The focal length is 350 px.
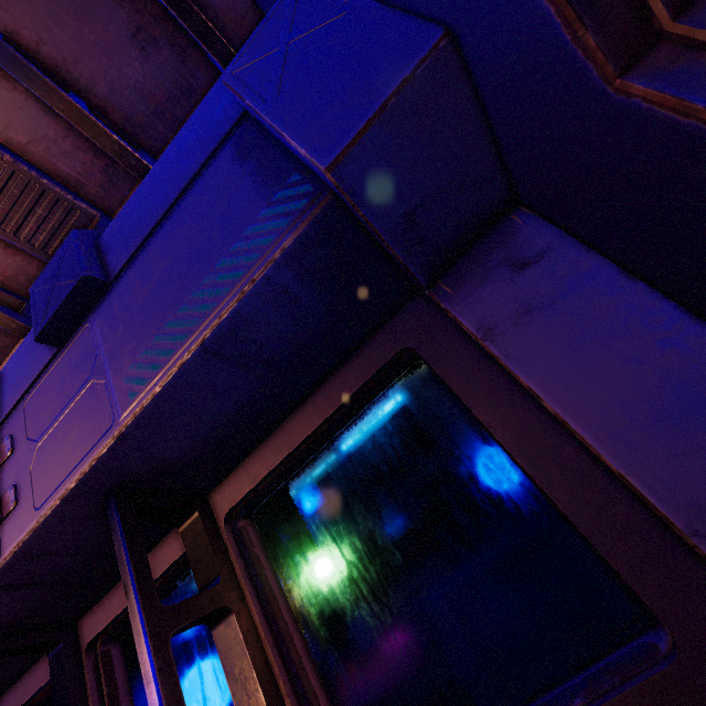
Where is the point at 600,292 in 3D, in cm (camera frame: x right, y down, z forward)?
(72, -18, 103)

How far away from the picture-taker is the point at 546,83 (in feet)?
2.36

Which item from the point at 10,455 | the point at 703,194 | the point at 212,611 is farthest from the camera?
the point at 10,455

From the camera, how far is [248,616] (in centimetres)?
144

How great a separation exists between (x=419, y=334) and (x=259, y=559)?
4.13ft

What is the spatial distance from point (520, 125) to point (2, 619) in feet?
9.48

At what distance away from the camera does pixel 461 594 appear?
1272 mm

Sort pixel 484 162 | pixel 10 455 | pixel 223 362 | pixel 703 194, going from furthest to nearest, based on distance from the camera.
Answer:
pixel 10 455, pixel 223 362, pixel 484 162, pixel 703 194

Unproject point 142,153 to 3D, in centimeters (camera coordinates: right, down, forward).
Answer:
(-110, -104, 184)

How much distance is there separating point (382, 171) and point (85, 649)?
271cm

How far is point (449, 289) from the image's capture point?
1253mm

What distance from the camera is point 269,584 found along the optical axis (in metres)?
1.57

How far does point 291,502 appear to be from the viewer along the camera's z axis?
1694 millimetres

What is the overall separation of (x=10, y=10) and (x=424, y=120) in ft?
6.38

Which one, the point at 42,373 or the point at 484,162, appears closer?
the point at 484,162

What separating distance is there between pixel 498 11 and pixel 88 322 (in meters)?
1.80

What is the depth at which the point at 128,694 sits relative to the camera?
1.87m

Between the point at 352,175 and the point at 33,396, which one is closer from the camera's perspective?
the point at 352,175

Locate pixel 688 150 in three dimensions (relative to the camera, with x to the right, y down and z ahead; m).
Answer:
(0.56, -0.34, 0.59)

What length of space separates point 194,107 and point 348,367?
166 centimetres

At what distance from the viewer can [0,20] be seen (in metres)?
1.51

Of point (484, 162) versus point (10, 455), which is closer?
point (484, 162)

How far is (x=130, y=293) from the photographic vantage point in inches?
58.1
